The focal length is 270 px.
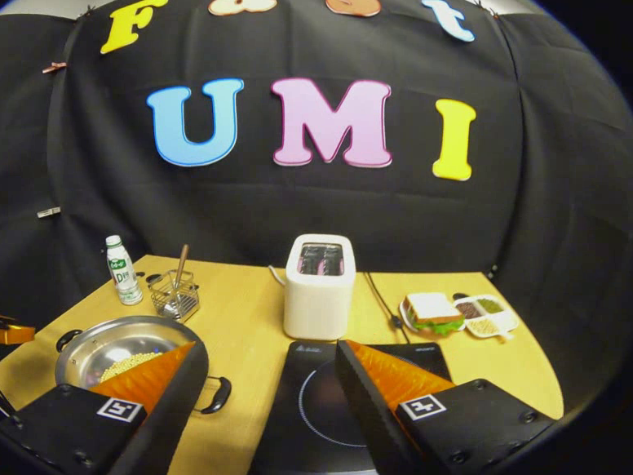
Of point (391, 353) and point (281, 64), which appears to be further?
point (281, 64)

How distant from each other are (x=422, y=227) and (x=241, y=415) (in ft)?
2.784

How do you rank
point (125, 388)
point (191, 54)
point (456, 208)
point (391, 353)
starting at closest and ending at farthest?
point (125, 388) → point (391, 353) → point (191, 54) → point (456, 208)

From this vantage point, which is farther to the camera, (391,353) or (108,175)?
(108,175)

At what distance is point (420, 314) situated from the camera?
51.9 cm

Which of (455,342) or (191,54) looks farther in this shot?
(191,54)

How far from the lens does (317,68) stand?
69.9 centimetres

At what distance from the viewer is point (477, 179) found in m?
0.851

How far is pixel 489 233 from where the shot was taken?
942mm

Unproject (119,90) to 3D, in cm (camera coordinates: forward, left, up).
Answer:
(58.5, 65.7, 59.3)

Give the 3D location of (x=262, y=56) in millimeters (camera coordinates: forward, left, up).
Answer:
(669, 147, 681)

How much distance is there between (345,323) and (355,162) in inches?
22.43

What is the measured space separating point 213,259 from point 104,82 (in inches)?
35.28

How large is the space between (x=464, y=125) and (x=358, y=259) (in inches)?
27.51

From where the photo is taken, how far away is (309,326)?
49.4 centimetres

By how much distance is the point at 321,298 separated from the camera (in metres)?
0.463

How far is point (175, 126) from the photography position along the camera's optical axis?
71.7 centimetres

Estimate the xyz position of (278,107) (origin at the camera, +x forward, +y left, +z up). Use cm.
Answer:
(74.6, 10.6, 47.3)

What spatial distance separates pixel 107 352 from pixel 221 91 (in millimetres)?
888

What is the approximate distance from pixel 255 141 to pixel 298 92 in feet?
0.774

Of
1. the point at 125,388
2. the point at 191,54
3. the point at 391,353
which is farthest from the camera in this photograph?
the point at 191,54

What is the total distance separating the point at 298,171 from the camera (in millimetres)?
829

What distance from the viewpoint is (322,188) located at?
0.852 m
